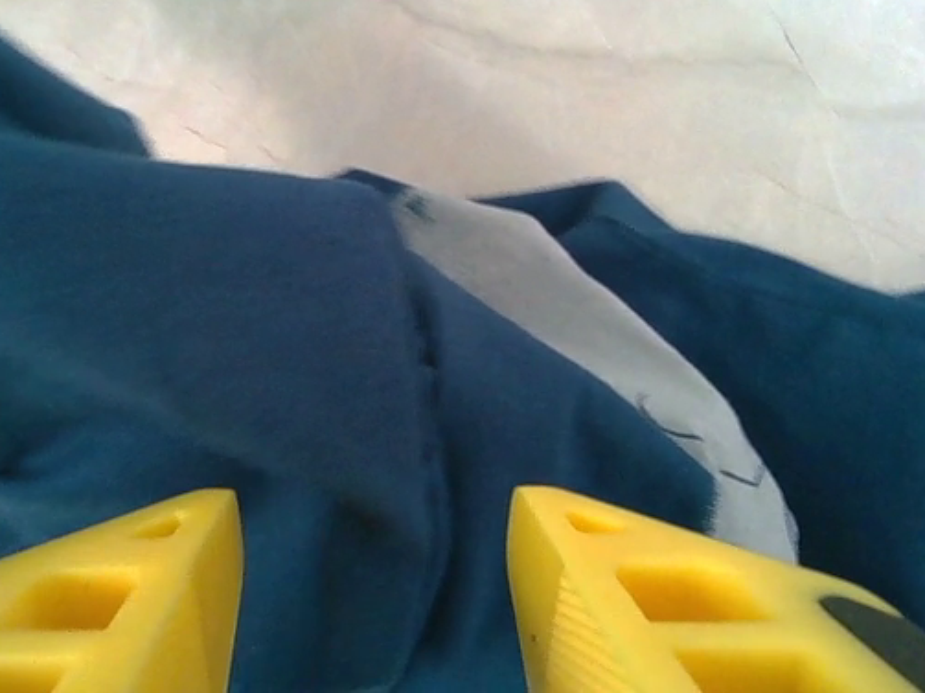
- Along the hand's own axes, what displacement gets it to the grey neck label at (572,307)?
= 6.3 centimeters right, 4.1 centimeters down, 12.6 centimeters forward
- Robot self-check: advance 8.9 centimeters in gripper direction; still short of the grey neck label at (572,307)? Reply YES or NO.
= YES
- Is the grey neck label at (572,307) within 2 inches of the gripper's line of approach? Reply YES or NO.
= NO
